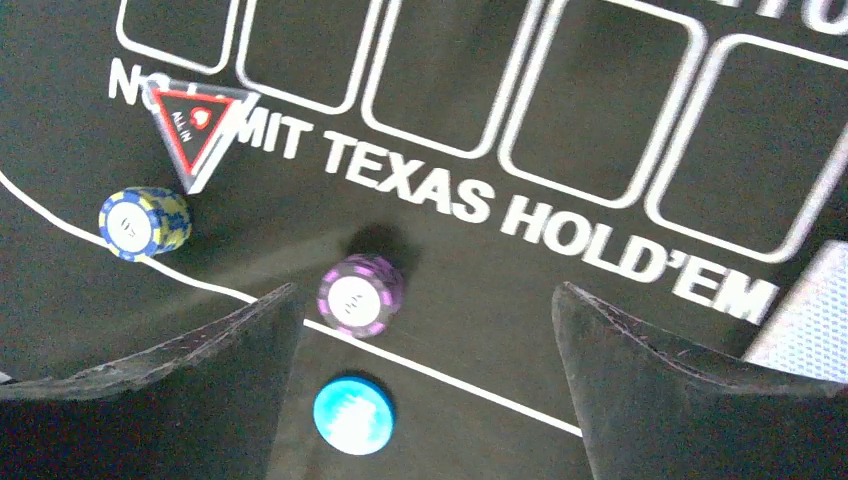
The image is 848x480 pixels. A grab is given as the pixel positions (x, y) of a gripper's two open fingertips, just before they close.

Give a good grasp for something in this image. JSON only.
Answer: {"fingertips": [[146, 169], [173, 269]]}

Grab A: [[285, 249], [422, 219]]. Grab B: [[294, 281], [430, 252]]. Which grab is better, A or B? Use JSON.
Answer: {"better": "B", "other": "misses"}

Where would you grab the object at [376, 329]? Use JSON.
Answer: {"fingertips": [[329, 249], [405, 332]]}

